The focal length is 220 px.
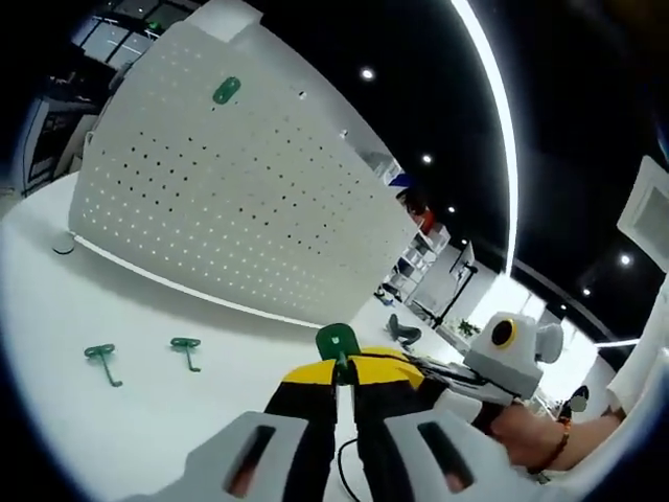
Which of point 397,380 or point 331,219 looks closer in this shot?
point 397,380

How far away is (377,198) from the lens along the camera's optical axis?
453 mm

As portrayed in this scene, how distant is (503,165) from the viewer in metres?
2.286

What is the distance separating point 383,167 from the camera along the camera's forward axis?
2769mm

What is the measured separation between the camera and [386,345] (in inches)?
29.47

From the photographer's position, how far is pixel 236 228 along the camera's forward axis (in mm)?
326

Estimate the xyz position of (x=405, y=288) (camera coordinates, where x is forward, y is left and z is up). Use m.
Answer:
(4.790, -1.453, -0.726)

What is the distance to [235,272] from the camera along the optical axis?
1.184 ft

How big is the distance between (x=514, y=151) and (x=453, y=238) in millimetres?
4241

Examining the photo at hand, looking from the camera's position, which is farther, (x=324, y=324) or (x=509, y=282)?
(x=509, y=282)

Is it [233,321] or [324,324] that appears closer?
[233,321]

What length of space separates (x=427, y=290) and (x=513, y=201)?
3.452 meters

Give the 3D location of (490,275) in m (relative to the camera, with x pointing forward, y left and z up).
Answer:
(4.783, -3.919, -0.515)

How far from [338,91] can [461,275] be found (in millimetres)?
2910

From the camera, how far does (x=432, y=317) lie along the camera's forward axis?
194.7 cm

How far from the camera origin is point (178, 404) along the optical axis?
14.6 centimetres

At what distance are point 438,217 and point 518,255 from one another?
2237 mm
